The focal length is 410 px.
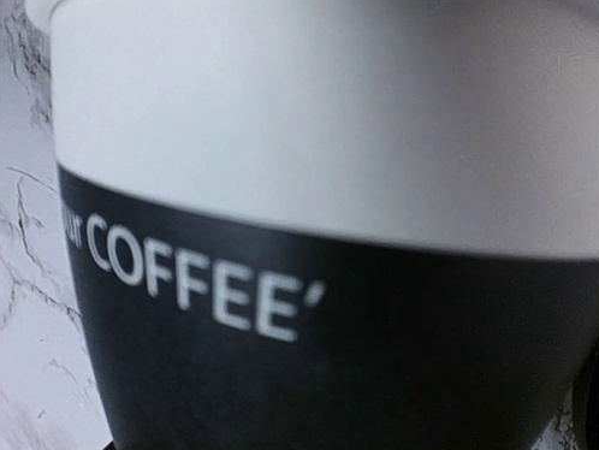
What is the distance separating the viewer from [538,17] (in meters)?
0.034

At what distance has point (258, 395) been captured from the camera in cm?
4.4

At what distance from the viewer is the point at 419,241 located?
39mm

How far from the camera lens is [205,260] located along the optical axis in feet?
0.137

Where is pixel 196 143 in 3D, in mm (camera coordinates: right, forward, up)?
(-10, 40, 8)

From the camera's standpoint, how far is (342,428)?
4.3 cm

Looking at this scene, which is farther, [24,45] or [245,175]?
[24,45]

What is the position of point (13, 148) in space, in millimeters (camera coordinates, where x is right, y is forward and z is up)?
(-105, 126, 28)

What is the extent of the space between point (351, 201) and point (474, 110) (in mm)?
15

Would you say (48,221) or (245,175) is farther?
(48,221)

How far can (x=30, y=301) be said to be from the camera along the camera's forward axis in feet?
0.431

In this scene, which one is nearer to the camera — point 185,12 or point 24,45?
point 185,12

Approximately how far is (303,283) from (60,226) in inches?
4.59

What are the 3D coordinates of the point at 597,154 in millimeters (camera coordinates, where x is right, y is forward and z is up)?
(34, 39, 8)

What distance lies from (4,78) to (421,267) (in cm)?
16.2

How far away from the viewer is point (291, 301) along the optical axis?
0.041m

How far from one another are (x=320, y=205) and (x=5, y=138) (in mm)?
145

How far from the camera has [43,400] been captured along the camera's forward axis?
0.137 metres

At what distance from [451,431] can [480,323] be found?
15 millimetres

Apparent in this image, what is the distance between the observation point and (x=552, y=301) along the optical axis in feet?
0.137

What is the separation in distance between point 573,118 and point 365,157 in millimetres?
24
